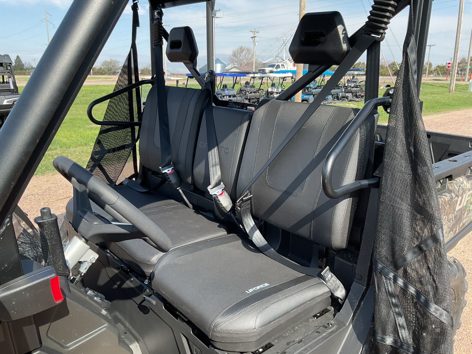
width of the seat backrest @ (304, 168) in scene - 0.48 meters
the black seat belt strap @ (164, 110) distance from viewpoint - 2.52 meters
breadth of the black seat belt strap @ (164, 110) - 0.05 meters
